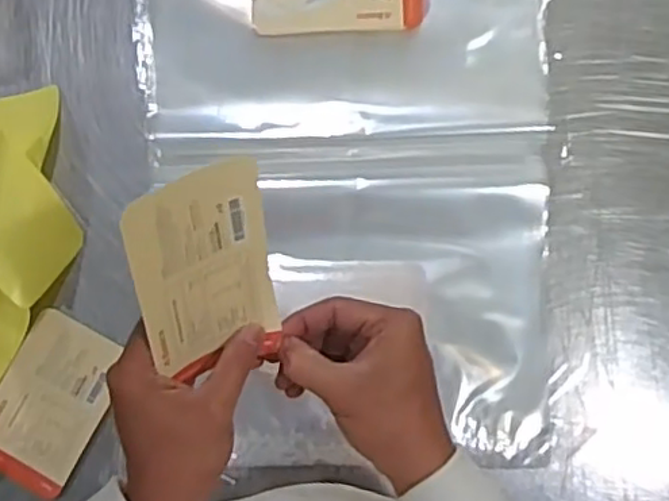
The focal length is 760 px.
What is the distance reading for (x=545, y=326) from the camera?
24.39 inches

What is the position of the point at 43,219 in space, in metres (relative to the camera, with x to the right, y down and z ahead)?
(-0.229, -0.025, 0.576)

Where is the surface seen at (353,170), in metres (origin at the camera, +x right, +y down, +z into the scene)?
(0.012, -0.062, 0.612)

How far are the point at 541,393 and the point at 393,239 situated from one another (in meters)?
0.16

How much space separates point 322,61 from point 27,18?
0.26m

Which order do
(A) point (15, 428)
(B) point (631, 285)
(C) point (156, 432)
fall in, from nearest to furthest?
(C) point (156, 432) → (A) point (15, 428) → (B) point (631, 285)

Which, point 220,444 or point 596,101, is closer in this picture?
point 220,444

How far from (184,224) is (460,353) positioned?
290 millimetres

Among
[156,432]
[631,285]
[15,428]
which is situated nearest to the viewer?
[156,432]

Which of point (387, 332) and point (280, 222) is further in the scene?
point (280, 222)

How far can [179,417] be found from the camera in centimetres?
40.4

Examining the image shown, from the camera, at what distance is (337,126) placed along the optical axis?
618 millimetres

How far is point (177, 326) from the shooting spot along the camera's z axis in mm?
415

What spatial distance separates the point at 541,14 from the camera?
0.64 metres

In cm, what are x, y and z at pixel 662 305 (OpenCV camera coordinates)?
(24.9, 4.4, 64.0)

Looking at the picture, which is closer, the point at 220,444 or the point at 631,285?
the point at 220,444

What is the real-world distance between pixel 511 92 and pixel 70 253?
1.201ft

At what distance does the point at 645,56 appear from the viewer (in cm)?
67.2

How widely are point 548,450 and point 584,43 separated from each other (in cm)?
32.6

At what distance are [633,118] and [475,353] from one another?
22.8cm

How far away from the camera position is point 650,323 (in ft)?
2.09

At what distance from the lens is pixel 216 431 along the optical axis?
0.41 metres

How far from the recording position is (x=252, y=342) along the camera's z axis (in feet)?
1.45
